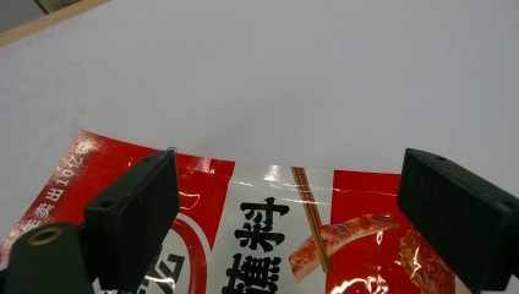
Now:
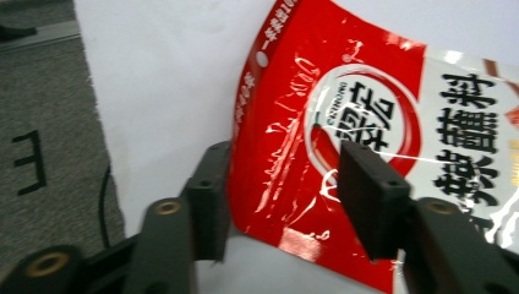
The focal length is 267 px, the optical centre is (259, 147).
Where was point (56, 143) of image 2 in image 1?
hidden
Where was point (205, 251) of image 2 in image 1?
out of view
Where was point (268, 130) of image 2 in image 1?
out of view
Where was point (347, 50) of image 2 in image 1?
hidden
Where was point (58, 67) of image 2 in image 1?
hidden
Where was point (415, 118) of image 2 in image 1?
[205, 274]
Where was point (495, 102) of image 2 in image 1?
[283, 239]
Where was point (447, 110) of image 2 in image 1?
[237, 258]
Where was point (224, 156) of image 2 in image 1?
out of view
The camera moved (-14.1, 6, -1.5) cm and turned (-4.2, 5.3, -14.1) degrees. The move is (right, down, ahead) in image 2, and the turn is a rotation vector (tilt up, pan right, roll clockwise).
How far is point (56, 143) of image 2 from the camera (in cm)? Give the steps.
Same point in image 1: hidden, so can't triangulate
Depth by eye ≈ 77.3 cm
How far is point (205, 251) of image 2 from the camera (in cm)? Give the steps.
Same point in image 1: out of view, so can't triangulate
Depth by eye ≈ 7.6 cm
